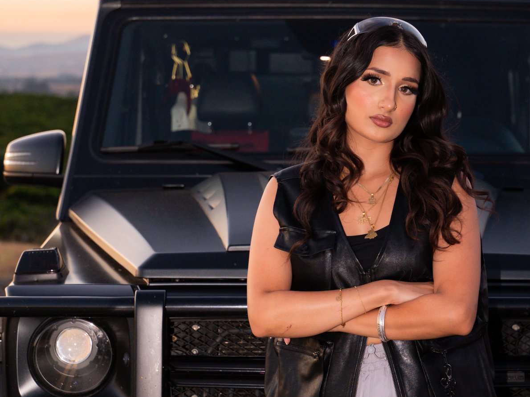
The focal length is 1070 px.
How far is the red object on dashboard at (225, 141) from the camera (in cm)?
380.7
